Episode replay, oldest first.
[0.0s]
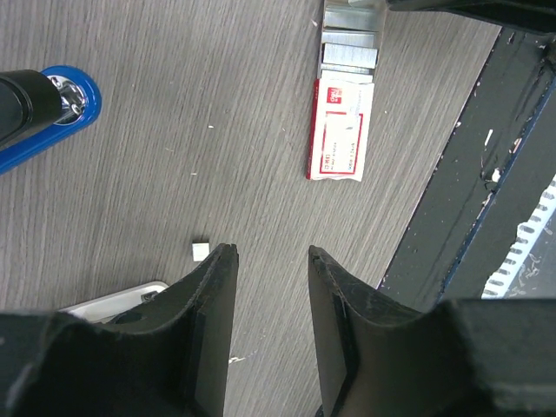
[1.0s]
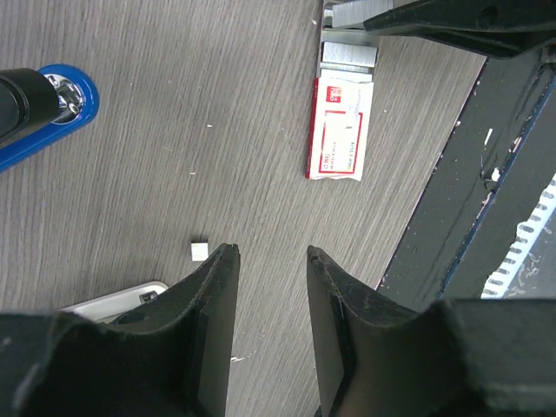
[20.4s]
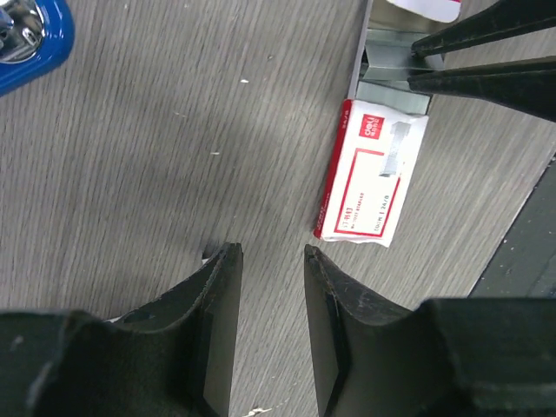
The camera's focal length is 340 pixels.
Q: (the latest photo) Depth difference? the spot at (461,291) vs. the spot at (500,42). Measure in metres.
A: 0.048 m
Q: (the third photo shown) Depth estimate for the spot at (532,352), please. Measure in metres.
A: 0.032 m
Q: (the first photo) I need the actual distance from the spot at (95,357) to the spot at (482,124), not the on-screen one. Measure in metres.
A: 0.295 m
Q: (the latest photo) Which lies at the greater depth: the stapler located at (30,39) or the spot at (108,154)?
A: the spot at (108,154)
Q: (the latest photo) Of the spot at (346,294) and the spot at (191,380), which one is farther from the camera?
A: the spot at (346,294)
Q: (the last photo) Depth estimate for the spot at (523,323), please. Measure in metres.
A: 0.034 m
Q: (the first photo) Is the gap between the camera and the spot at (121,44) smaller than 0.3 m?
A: yes
